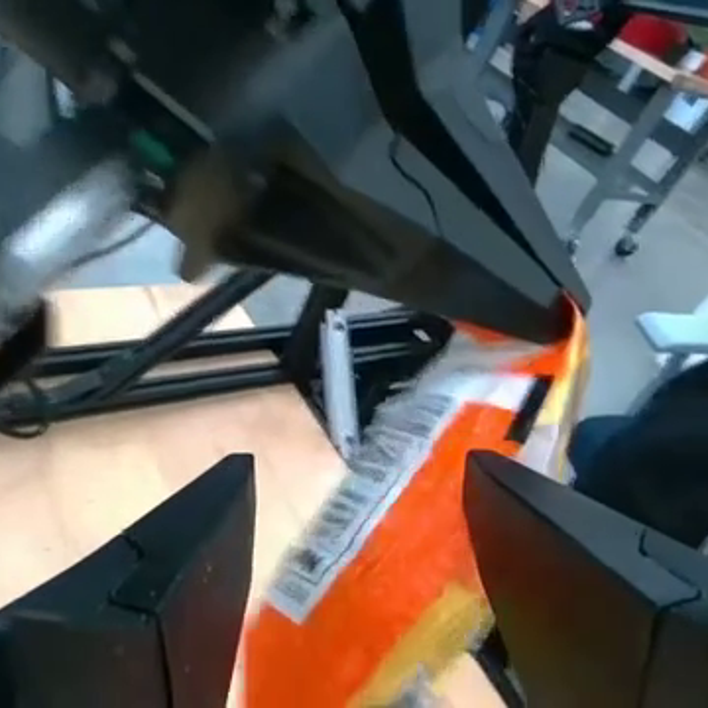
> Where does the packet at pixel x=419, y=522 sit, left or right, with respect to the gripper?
right
